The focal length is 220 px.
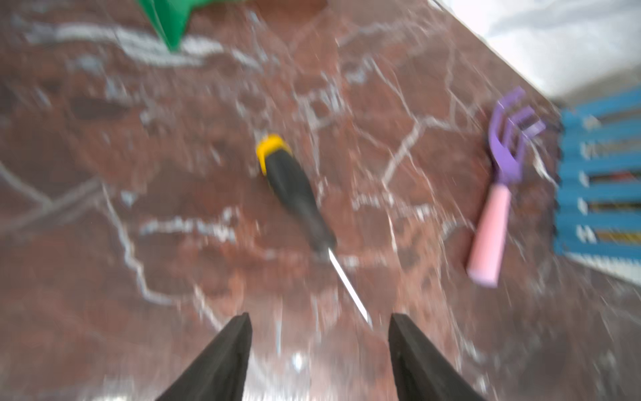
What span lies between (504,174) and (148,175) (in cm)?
34.7

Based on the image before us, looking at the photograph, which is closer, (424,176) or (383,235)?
(383,235)

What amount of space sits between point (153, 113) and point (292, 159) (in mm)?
92

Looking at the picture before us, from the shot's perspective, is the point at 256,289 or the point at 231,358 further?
the point at 256,289

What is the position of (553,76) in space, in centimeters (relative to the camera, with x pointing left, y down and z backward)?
(-34.7, -17.1, -33.2)

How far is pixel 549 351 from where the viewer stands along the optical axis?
303mm

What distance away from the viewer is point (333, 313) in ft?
0.603

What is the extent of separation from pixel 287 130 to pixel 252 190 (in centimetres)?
5.2

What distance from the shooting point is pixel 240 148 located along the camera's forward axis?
0.163m

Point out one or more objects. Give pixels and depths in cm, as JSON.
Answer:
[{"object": "screwdriver", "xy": [297, 194], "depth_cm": 15.4}]

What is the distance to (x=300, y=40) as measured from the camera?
186 millimetres

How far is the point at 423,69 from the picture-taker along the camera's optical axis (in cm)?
23.9

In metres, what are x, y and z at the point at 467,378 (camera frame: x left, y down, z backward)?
(-0.158, 0.178, -0.239)

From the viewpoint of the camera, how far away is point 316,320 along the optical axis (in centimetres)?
17.8

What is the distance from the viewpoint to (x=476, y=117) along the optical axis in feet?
0.879

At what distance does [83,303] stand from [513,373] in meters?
0.418

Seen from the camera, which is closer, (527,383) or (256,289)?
(256,289)

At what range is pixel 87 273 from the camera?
0.127 m
